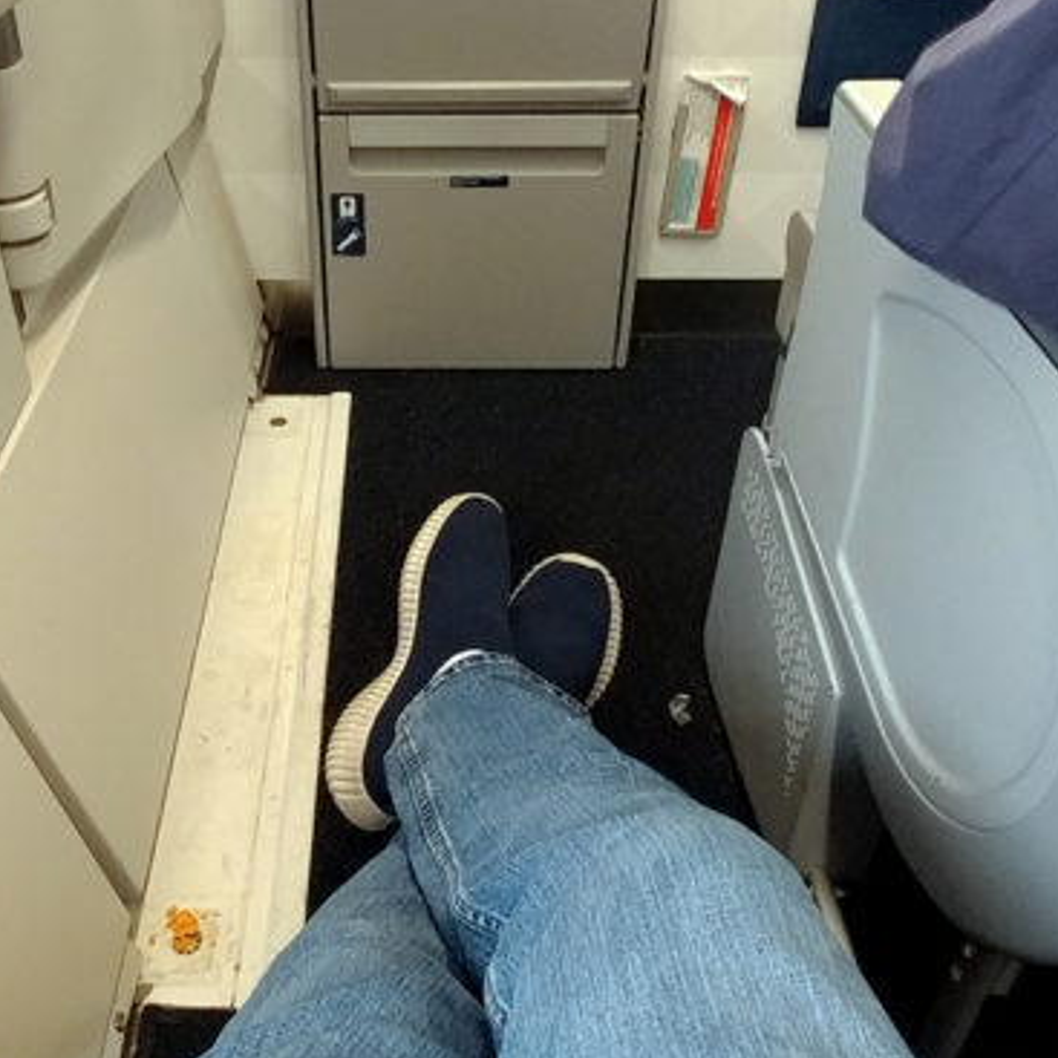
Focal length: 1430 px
**I'd like to know the distance between the point at (353, 50) and the navy blue sneaker located at (425, 641). (in centimetres) No need to be exact.**
62 cm

**What is the distance between the camera and the navy blue sneaker located at (425, 641)? (in centimetres) No need to be exact.**
106 cm

**Say how far the point at (598, 183) is from the point at (356, 110). (in centimetres) No need to be exact.**
26 cm

**Is it more than 80 cm from the camera to the point at (745, 148)? (yes/no)**
yes

**The point at (598, 183) is how far from the camera? (in centimetres) No need to be exact.**
147 cm

